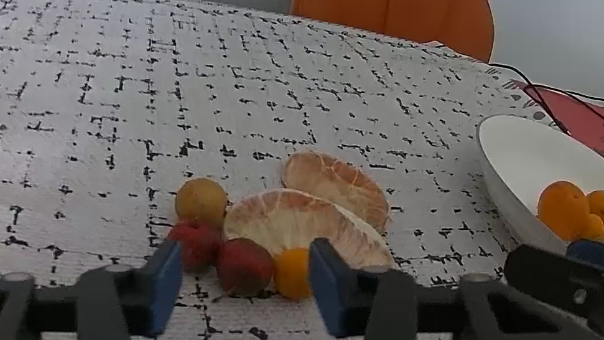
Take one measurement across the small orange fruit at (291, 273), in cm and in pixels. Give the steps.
Actual size ≈ 2.4 cm
Opposite edges: (289, 248), (294, 301)
Apparent size = sqrt((294 - 289)^2 + (301 - 248)^2) = 53 px
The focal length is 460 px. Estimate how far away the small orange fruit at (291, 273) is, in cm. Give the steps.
Distance = focal length * actual size / apparent size = 460 * 2.4 / 53 = 20.8 cm
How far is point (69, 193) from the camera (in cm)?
22.1
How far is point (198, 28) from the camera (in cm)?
44.9
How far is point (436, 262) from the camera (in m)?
0.242
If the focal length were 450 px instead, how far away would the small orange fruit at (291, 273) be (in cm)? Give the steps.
Distance = focal length * actual size / apparent size = 450 * 2.4 / 53 = 20.4 cm
